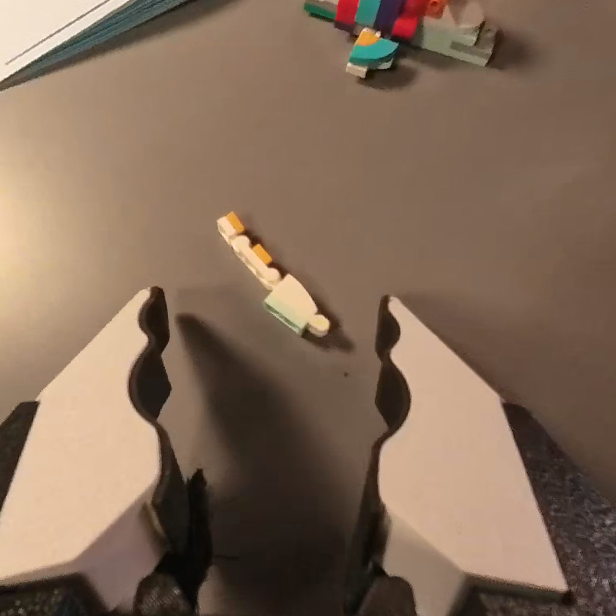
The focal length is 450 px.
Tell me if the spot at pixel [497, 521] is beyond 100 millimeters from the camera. No.
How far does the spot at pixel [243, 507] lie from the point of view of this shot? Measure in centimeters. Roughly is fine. I'd say 13 centimeters.
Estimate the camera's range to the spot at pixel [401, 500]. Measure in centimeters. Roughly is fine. 7 centimeters or so.
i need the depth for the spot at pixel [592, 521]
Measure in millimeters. I'd estimate 70 millimeters.
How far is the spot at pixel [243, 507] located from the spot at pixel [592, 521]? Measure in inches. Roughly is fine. Around 4 inches.
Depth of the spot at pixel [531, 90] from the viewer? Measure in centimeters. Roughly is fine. I'd say 20 centimeters.
